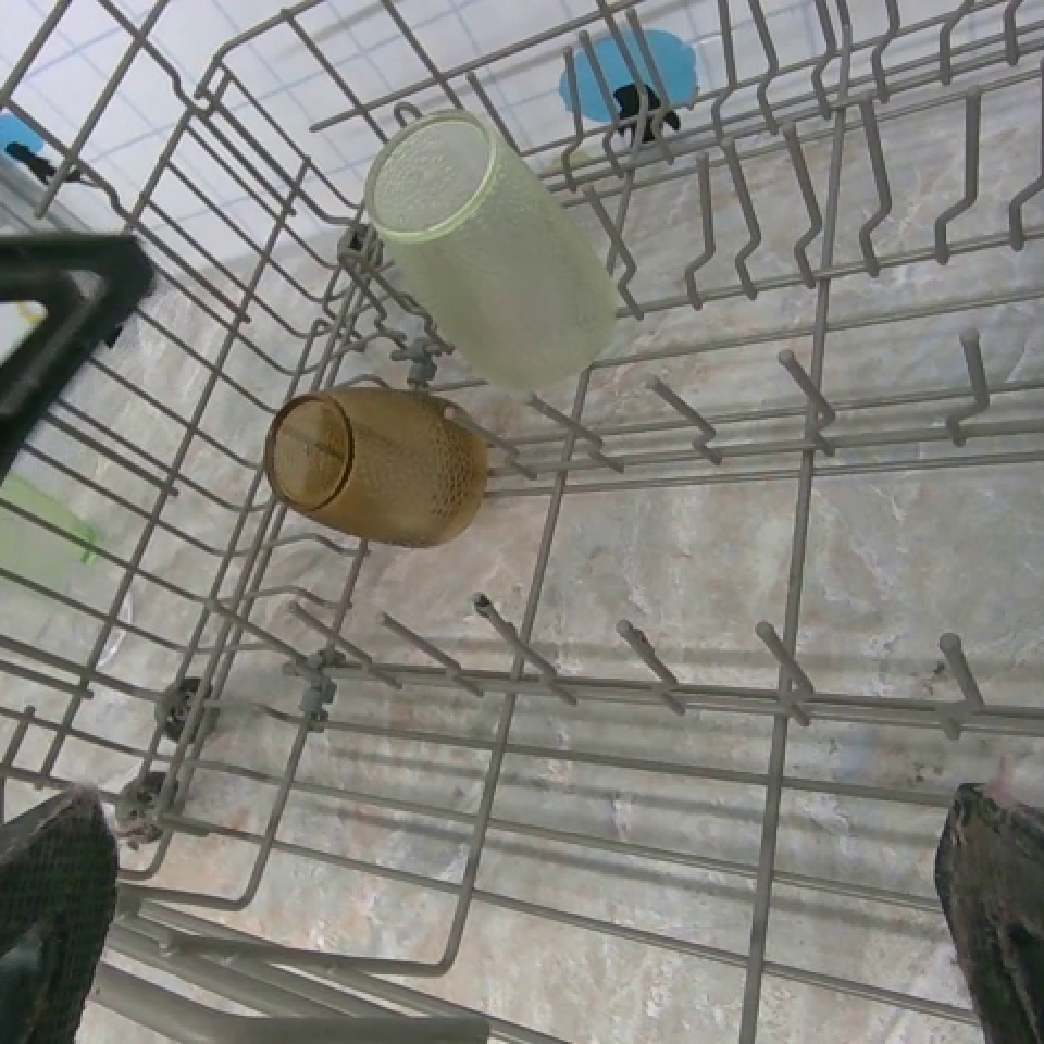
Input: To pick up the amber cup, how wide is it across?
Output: Something like 6.4 cm.
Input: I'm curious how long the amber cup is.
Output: Around 9.7 cm, longest side.
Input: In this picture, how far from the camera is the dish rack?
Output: That's 34.5 cm.
